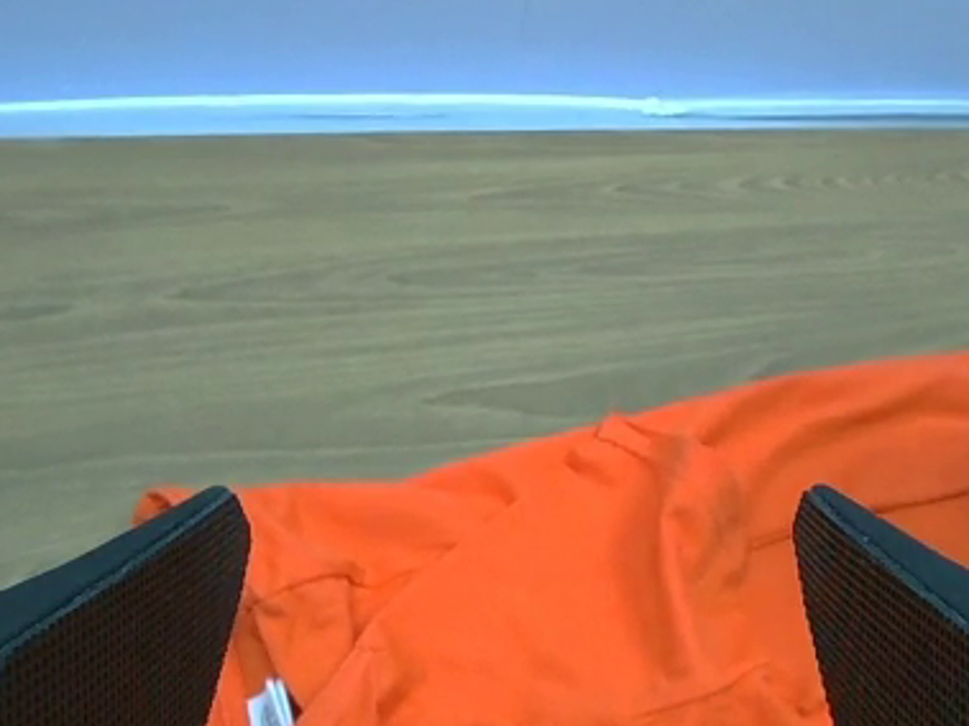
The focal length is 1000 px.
Compared with the fingertips, the small white label at column 269, row 709 sits off to the side by 11.0 cm left.
Distance from the claw tips to the fabric at column 540, row 645 is estimated at 31.4 cm.
To be level with the small white label at column 269, row 709, the gripper must still advance 7.3 cm.
